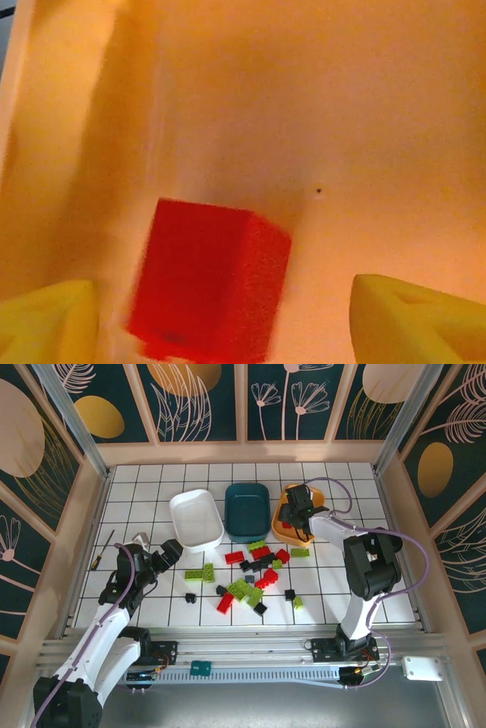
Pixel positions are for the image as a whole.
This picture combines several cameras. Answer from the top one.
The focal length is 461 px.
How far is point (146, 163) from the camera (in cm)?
16.8
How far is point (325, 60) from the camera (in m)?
0.16
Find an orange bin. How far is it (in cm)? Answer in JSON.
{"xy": [338, 81], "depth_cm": 16.2}
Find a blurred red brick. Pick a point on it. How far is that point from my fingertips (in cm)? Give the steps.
Where the fingertips would meet: pixel (221, 302), depth ≈ 9.3 cm
Blurred red brick: pixel (209, 286), depth ≈ 12.0 cm
Forward = object depth - fingertip depth = 12.0 - 9.3 = 2.7 cm
Right of the fingertips ≈ -0.2 cm
Down from the fingertips ≈ 0.6 cm
Distance = sqrt(forward^2 + right^2 + down^2) = sqrt(2.7^2 + (-0.2)^2 + 0.6^2) = 2.8 cm
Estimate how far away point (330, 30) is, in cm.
16.5
